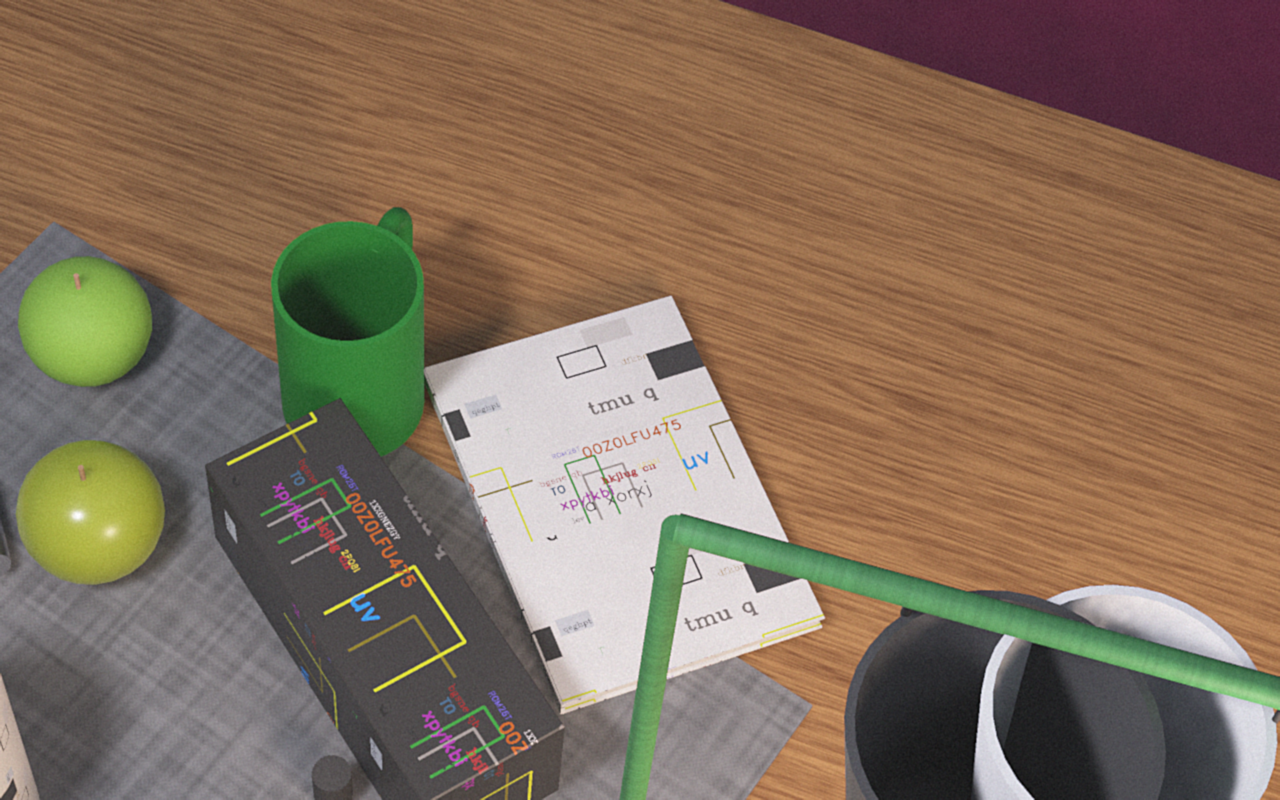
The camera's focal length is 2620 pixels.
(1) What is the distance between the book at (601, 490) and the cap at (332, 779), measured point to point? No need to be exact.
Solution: 0.2 metres
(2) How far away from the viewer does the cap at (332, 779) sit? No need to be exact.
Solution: 1.2 metres
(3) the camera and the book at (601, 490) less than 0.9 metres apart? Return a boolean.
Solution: false
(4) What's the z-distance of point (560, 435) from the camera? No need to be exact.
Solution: 1.3 metres
